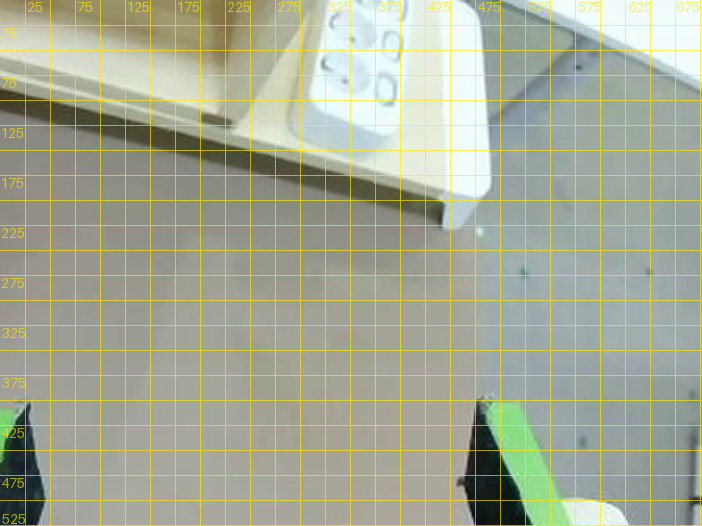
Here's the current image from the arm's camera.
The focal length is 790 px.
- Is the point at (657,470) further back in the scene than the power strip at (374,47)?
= yes
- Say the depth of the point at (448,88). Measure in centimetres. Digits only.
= 64
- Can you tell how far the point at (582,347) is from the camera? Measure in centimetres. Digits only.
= 187
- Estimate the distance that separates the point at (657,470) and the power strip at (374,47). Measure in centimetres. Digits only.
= 163
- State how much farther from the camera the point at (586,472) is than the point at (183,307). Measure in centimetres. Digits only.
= 122
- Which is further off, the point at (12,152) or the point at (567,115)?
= point at (567,115)
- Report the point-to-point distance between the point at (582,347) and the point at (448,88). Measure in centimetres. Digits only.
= 136
